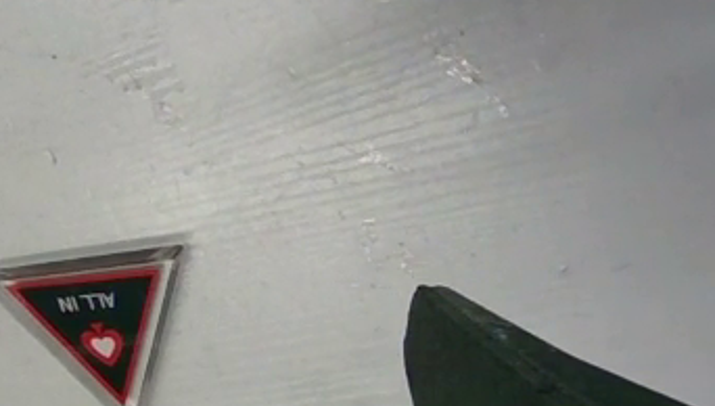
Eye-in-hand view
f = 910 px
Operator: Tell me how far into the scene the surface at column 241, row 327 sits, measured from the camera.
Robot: About 28.7 cm from the camera.
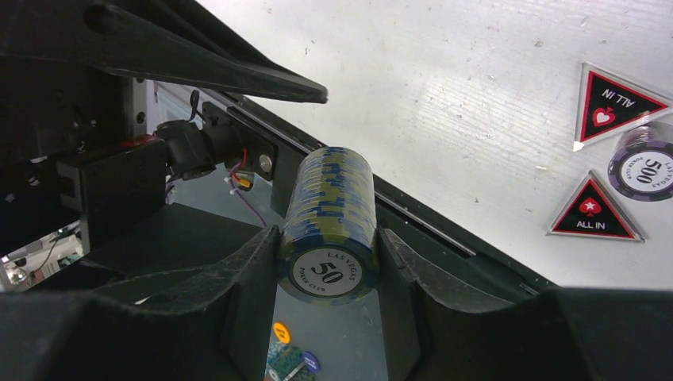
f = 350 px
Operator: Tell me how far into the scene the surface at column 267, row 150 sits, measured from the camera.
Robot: About 55.5 cm from the camera.
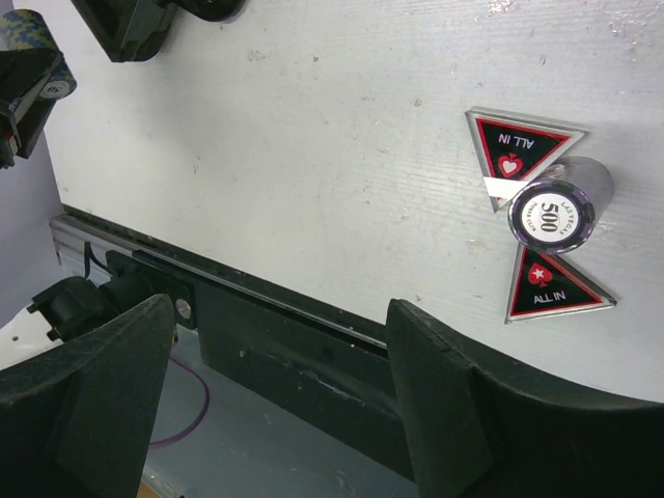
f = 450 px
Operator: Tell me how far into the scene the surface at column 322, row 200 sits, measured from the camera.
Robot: About 40.7 cm from the camera.
